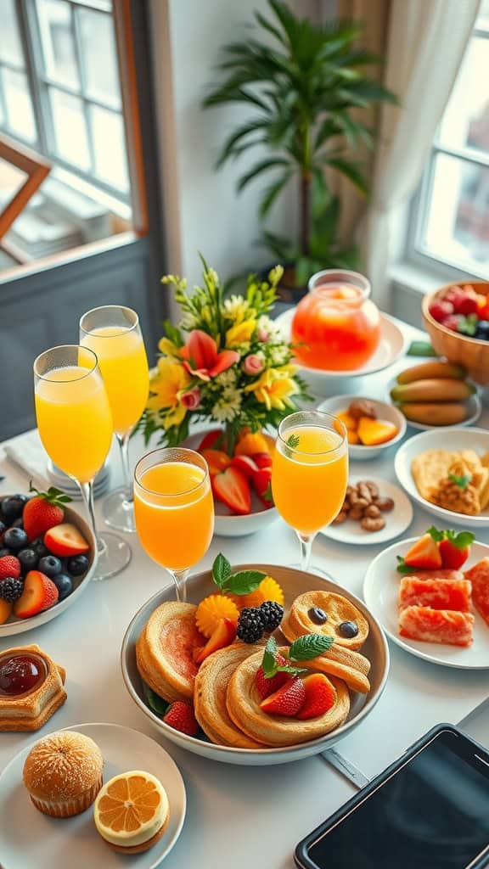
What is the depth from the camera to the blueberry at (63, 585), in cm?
118.7
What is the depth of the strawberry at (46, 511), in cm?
123.9
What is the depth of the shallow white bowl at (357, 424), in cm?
156.2
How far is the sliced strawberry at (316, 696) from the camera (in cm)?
94.8
